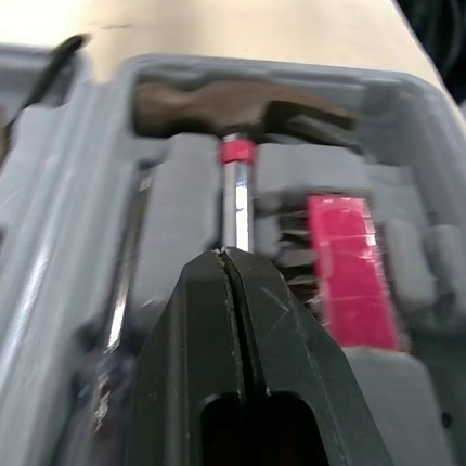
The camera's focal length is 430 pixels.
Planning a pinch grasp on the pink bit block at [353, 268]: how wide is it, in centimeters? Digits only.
1.8

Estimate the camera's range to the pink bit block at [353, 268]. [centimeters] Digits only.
10.8

